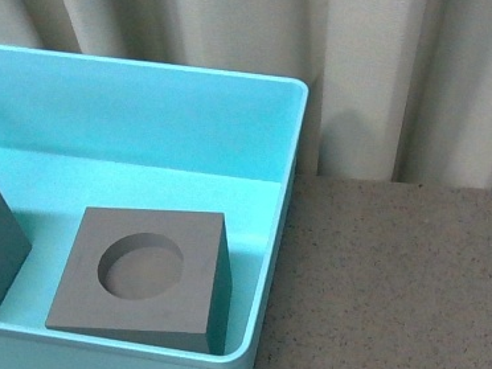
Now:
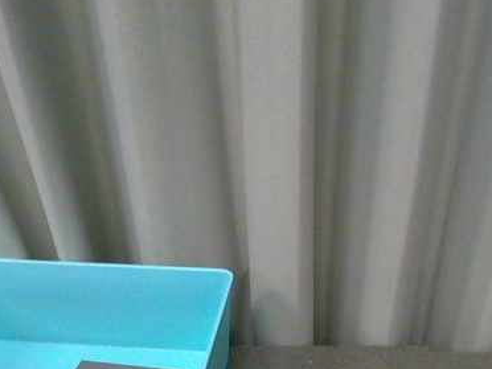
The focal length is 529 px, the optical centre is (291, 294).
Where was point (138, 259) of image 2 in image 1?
[182, 57]
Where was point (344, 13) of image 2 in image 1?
out of view
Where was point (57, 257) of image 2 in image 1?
[78, 47]
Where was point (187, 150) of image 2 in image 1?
out of view
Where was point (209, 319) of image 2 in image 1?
[271, 142]
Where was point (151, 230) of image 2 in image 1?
[200, 16]
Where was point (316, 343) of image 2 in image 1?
[396, 178]
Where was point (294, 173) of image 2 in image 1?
out of view
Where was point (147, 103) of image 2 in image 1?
out of view
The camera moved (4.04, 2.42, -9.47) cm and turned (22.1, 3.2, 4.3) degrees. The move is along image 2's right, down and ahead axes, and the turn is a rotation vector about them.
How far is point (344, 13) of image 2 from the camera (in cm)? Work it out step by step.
Match in image 1: out of view, so can't triangulate
Depth ≈ 44.2 cm
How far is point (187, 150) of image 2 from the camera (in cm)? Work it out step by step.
Match in image 1: out of view, so can't triangulate
Depth ≈ 49.1 cm
